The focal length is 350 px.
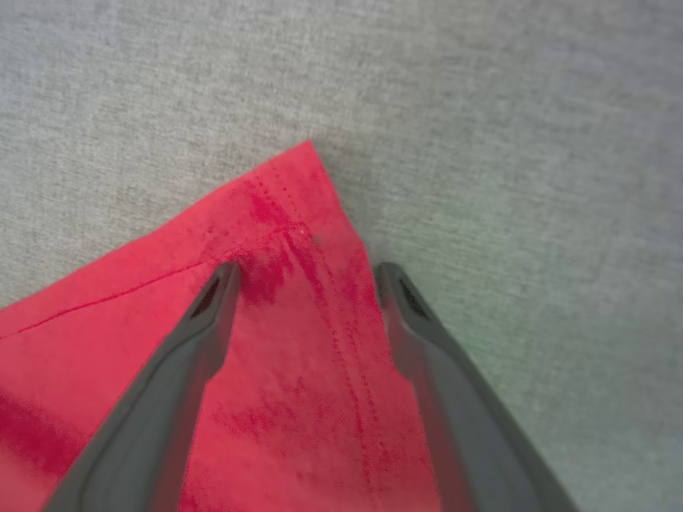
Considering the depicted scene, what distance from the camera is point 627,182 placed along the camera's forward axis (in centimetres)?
9.7

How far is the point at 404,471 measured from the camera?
0.117m

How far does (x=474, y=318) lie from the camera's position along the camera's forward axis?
10.6 centimetres

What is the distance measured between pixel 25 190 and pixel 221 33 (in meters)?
0.083

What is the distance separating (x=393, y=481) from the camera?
11.8cm

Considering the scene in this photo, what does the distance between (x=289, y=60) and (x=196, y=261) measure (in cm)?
6.3

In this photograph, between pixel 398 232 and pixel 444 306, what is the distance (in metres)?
0.026

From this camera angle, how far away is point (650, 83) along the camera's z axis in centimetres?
9.2

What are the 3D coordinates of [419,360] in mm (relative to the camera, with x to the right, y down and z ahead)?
(17, 23, 79)

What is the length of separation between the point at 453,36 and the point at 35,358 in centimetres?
17.1

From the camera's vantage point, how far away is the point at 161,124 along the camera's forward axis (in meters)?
0.096

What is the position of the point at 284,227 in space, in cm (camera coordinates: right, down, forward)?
(-1.6, -0.8, 9.7)

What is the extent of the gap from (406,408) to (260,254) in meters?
0.066

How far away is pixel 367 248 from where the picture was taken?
0.334 feet

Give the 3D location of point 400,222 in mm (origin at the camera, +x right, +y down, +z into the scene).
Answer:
(16, -9, 100)

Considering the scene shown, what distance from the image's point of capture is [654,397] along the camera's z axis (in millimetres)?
111

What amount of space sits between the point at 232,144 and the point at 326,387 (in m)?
0.080

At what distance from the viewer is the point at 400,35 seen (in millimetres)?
91
